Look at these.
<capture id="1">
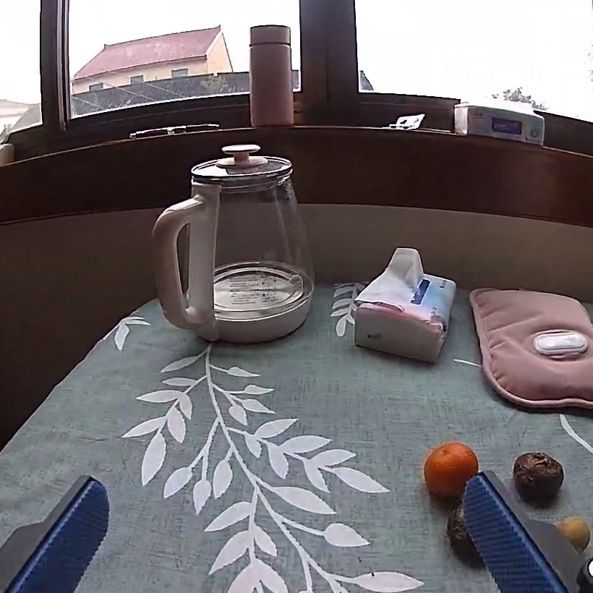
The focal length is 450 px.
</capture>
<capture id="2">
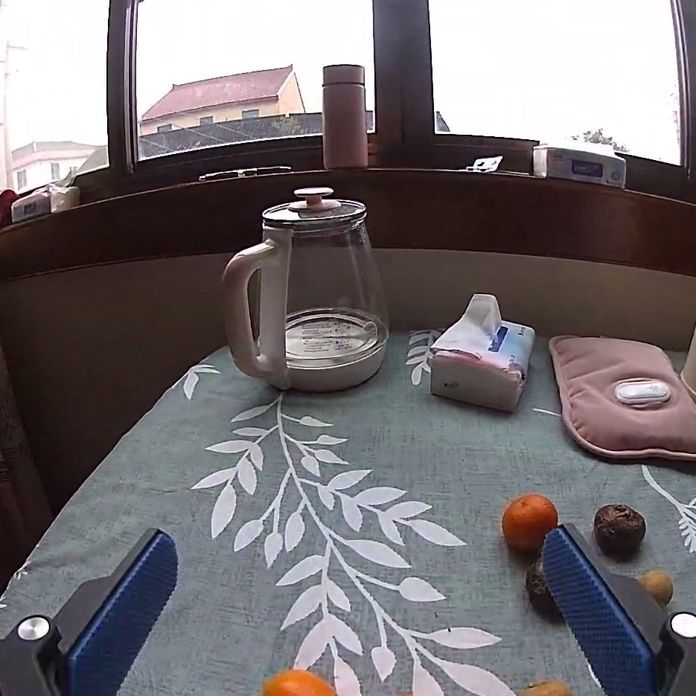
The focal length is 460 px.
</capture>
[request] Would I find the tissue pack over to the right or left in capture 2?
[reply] Right
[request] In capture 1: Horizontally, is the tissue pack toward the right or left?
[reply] Right
